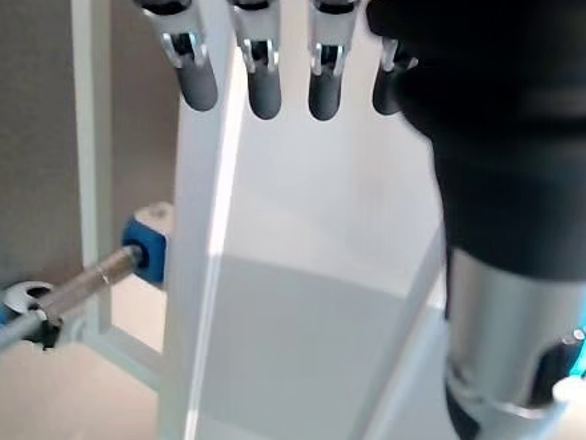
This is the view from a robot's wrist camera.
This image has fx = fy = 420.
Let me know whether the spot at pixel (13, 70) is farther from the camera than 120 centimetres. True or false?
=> False
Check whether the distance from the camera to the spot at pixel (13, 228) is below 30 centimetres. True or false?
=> False
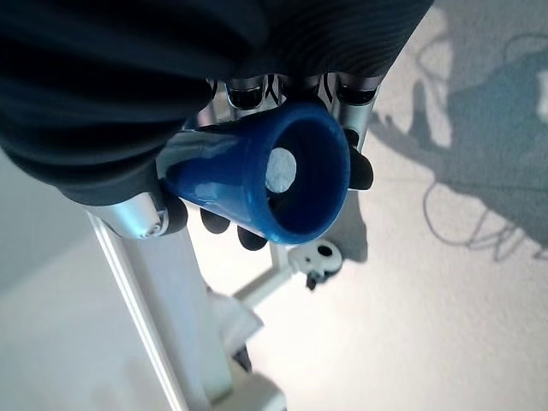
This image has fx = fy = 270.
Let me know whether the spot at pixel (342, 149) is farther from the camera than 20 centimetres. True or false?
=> False
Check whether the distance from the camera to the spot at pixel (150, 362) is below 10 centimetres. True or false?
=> False
